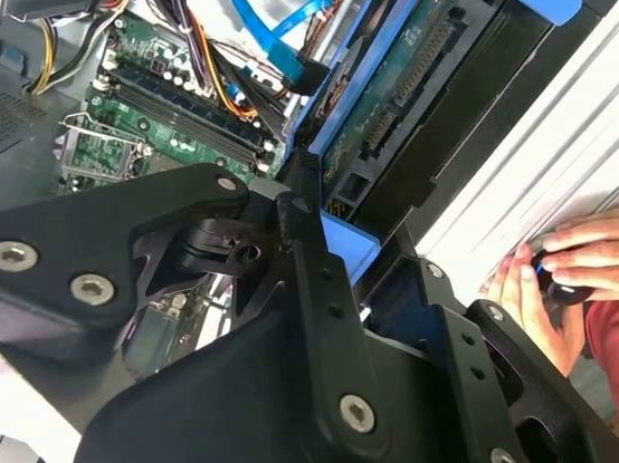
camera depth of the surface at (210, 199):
10.0 centimeters.
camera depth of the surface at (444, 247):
47.9 centimeters.
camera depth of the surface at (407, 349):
9.1 centimeters.
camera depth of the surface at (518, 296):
45.7 centimeters.
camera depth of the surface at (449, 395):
7.8 centimeters.
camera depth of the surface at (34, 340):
6.1 centimeters.
